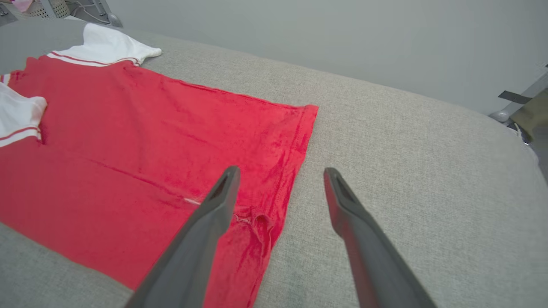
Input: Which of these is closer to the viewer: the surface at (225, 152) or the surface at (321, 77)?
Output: the surface at (225, 152)
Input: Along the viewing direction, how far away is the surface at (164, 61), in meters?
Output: roughly 0.328 meters
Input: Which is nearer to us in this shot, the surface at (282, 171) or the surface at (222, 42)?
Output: the surface at (282, 171)
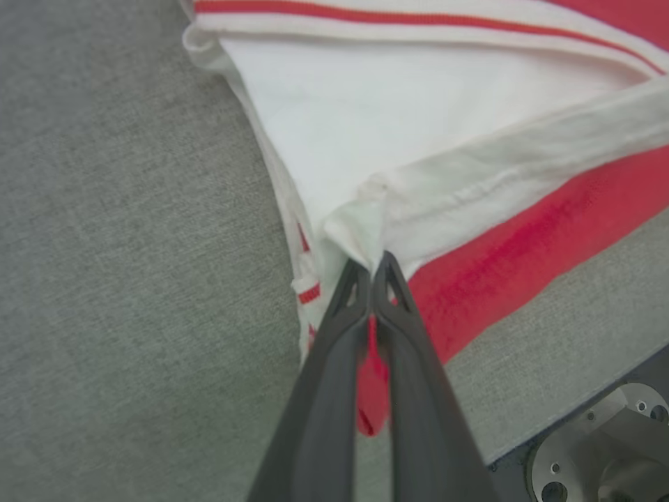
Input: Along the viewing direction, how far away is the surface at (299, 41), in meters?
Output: roughly 0.108 meters
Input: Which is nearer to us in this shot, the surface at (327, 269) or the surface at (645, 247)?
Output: the surface at (327, 269)
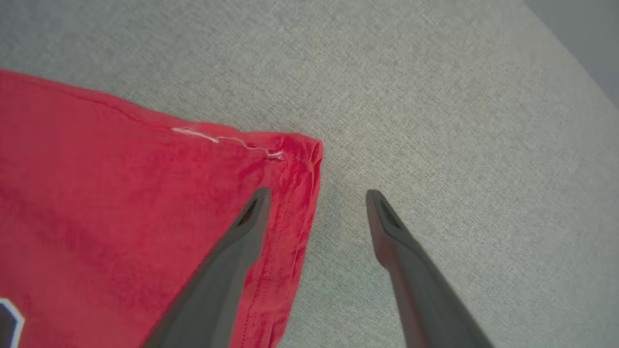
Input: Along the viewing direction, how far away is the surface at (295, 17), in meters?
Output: roughly 0.148 meters
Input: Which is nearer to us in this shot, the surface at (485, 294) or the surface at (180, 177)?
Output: the surface at (180, 177)
